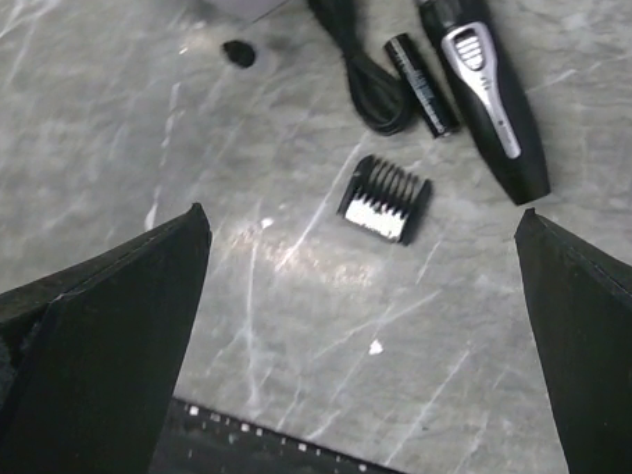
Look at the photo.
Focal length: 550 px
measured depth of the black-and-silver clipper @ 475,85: 294 millimeters.
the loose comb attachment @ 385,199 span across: 48 millimeters.
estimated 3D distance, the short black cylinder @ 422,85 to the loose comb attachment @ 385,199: 73 millimeters.
